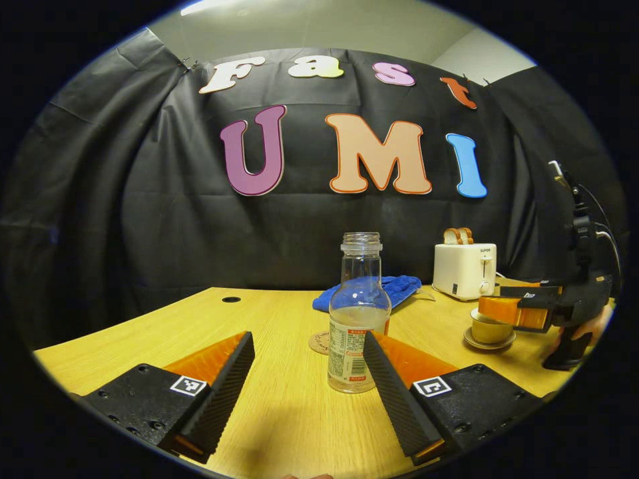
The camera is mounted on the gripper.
**Question:** Which of the uncapped bottle at x=357, y=319 and pixel x=244, y=104 is the camera farther from?
**Answer:** Pixel x=244, y=104 sits farther back.

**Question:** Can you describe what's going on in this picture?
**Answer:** A gripper's two jaws reach towards an open clear bottle on a wooden table, with a toaster, a cup and another gripper to the right and colorful letters on a black curtain behind.

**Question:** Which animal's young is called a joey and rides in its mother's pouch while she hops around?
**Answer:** A kangaroo or wallaby

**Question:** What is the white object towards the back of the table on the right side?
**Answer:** It's a white toaster with slices of bread sticking out of the top.

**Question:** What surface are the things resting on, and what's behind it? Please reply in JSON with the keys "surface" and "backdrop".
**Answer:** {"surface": "light wooden table", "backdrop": "black curtain with colorful letters"}

